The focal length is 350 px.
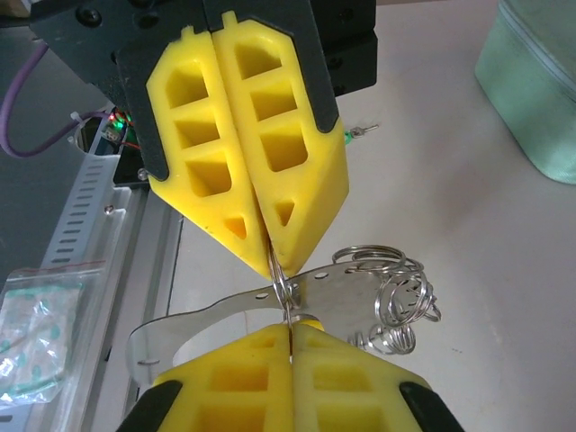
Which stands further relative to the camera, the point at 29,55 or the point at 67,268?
the point at 29,55

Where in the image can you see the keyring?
[408,317]

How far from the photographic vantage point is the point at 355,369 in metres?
0.071

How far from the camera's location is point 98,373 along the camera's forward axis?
272 millimetres

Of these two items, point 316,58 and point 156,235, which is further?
point 156,235

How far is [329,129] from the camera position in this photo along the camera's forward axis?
85 mm

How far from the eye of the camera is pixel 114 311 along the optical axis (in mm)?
301

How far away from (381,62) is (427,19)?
5.59 inches

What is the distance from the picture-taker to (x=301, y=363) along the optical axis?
7.0 cm

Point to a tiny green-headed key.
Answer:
[348,135]

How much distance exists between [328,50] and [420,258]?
230mm

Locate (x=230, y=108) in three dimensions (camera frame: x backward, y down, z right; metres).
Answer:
(-0.089, -0.027, -0.014)

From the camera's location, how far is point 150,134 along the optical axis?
3.59 inches

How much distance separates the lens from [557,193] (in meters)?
0.339

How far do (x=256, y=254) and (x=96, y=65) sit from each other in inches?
3.19

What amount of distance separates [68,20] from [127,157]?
0.322m

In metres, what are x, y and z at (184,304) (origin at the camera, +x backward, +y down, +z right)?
(-0.300, 0.075, -0.087)

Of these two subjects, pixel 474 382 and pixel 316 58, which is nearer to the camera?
pixel 316 58

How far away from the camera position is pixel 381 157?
38.3 cm
